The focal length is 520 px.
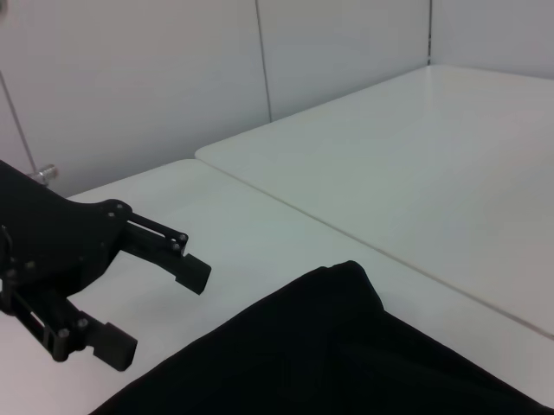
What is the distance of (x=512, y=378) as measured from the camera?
0.365 m

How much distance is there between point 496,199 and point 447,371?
27.1cm

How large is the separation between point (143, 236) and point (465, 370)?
243mm

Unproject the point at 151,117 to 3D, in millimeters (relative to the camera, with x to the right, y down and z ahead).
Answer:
(-202, -143, 813)

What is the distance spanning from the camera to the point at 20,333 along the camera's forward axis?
1.542 ft

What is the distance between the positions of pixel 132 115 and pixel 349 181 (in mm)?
356

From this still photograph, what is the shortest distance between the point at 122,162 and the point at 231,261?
0.366 meters

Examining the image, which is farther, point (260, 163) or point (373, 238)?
point (260, 163)

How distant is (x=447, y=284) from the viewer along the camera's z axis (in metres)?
0.461

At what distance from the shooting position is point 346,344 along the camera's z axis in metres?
0.394

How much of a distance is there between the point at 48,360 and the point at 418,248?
1.134 ft

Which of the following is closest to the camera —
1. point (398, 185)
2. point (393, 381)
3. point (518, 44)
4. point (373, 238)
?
point (393, 381)

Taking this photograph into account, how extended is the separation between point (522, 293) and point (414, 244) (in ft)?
0.370

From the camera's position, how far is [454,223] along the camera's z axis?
1.799ft

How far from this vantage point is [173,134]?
0.843 m

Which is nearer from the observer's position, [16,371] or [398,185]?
[16,371]

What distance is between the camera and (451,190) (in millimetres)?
610

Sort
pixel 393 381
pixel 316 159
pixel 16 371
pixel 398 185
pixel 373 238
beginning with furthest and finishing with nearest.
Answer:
1. pixel 316 159
2. pixel 398 185
3. pixel 373 238
4. pixel 16 371
5. pixel 393 381

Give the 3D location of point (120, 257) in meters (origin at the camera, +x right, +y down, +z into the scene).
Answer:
(-0.173, 0.051, 0.565)

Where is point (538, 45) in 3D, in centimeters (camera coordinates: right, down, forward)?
(43.5, -27.9, 89.7)

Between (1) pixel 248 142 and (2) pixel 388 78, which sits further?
(2) pixel 388 78

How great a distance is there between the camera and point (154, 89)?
2.622 ft

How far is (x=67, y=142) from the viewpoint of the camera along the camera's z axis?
76.1 centimetres
